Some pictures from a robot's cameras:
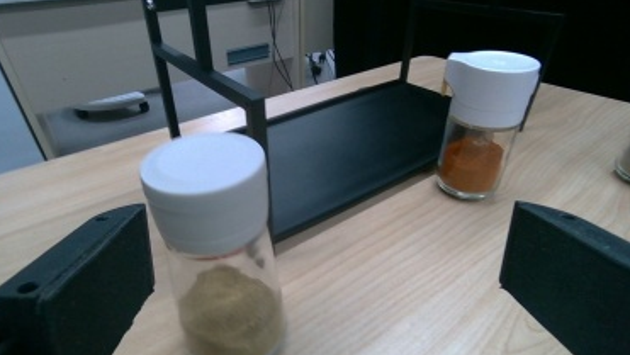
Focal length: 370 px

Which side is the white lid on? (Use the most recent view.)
Left
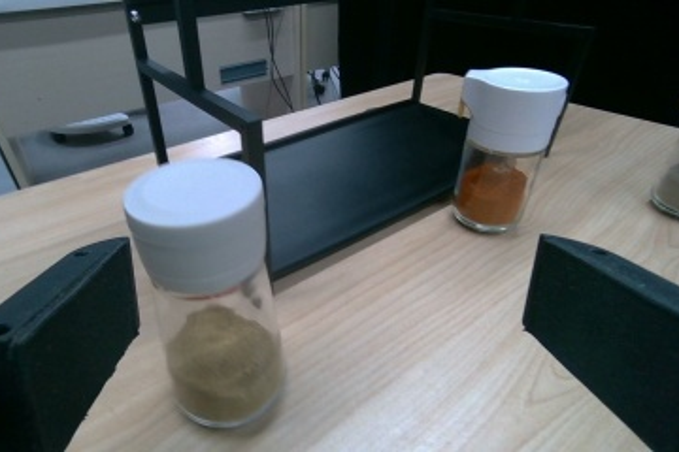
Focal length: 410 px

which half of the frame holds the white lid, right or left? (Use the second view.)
Left
